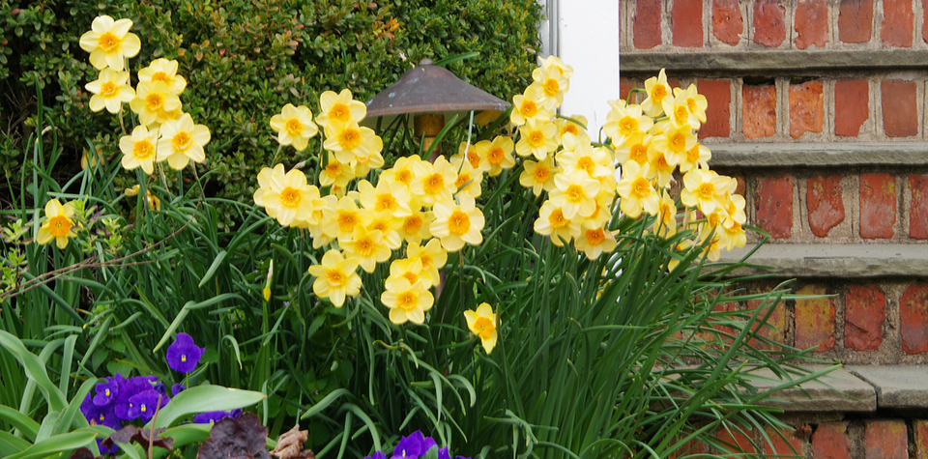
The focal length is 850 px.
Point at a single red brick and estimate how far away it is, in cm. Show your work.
Pixel: (815, 320)
Endpoints: (813, 285), (816, 351)
Size in the image = √((816 - 813)² + (351 - 285)²) = 66 px
Real size ≈ 10.1 cm
Depth = focal length × real size / size in the image = 850 × 10.1 / 66 = 130.1 cm
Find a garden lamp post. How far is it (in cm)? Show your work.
Pixel: (430, 100)
Endpoints: (367, 103), (508, 102)
Size in the image = √((508 - 367)² + (103 - 102)²) = 141 px
Real size ≈ 16.1 cm
Depth = focal length × real size / size in the image = 850 × 16.1 / 141 = 97.1 cm
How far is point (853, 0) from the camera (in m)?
1.648
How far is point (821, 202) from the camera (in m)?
1.435
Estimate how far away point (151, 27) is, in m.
1.225
